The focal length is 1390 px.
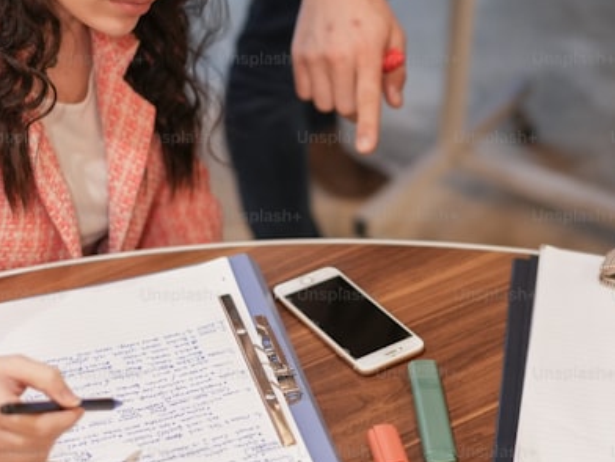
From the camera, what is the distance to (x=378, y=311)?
4.11 ft

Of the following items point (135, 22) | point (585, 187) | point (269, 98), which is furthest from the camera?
point (585, 187)

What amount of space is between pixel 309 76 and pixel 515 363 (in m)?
0.45

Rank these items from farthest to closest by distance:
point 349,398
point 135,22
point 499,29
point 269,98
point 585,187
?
point 499,29 → point 585,187 → point 269,98 → point 135,22 → point 349,398

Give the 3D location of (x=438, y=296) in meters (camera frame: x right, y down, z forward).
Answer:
(0.12, 0.06, 1.29)

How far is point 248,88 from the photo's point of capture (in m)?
2.14

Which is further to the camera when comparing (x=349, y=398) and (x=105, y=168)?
(x=105, y=168)

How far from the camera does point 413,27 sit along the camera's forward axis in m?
3.35

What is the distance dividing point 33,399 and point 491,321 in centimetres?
41

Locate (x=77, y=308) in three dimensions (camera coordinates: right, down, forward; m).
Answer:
(-0.20, 0.07, 1.24)

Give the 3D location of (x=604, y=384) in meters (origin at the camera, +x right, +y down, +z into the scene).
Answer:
(0.25, 0.13, 1.16)

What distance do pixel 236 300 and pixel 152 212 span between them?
1.20ft

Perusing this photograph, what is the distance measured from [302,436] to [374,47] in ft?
1.66

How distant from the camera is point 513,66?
3.20 m

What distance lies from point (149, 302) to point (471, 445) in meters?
0.32

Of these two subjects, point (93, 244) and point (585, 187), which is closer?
point (93, 244)

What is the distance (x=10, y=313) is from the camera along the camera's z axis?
48.9 inches

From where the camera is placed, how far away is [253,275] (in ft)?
4.26

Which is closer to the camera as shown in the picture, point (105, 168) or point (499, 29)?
point (105, 168)

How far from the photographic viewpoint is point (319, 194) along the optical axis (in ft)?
9.17

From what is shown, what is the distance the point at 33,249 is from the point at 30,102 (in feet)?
0.53

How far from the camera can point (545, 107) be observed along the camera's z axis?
10.1ft

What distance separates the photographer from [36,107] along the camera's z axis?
138 cm
